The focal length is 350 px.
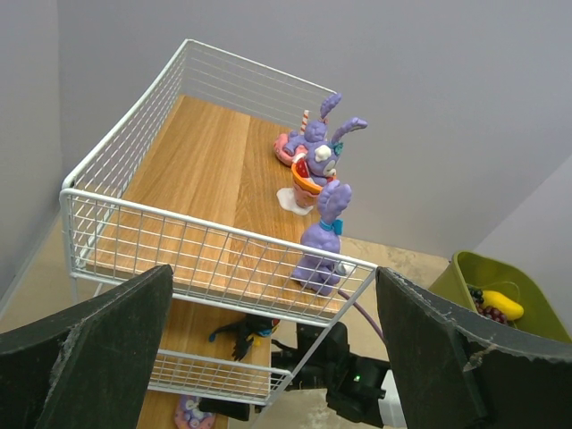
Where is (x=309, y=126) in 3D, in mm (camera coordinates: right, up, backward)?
(20, 104, -399)

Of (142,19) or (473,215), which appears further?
(473,215)

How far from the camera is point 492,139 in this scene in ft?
2.787

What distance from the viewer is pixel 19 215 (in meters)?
0.613

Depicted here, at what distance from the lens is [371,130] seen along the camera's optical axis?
0.803 meters

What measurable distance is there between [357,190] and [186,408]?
633 mm

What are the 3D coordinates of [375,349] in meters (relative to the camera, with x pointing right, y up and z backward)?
(0.191, -0.301, -0.789)

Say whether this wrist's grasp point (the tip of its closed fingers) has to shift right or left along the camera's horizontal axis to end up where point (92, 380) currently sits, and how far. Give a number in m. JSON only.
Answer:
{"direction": "left", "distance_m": 0.042}

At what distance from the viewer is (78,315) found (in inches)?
3.60

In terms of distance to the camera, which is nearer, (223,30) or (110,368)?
(110,368)

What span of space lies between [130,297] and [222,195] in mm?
225

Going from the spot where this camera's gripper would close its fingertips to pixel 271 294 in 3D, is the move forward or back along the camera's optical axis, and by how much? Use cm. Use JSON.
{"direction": "forward", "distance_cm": 11.8}

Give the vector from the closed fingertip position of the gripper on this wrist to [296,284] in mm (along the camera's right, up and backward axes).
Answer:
(12, -29, -131)

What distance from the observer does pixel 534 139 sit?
86.1 centimetres

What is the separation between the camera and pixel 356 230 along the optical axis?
1032mm

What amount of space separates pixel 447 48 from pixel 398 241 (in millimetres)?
573

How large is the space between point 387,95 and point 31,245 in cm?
78.0

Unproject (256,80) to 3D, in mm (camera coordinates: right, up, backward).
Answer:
(-70, 275, -699)

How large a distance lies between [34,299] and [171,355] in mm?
448

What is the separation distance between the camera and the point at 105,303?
3.92 inches

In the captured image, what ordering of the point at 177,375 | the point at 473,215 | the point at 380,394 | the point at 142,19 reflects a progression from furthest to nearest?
1. the point at 473,215
2. the point at 142,19
3. the point at 380,394
4. the point at 177,375

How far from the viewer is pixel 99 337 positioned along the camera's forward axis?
9.1 cm

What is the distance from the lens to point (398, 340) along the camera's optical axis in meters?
0.118

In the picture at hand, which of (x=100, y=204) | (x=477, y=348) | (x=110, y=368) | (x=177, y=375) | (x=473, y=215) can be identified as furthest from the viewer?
(x=473, y=215)

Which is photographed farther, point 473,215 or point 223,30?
point 473,215

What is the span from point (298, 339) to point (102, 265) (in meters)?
0.324

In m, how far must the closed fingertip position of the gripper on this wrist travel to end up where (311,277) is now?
0.125
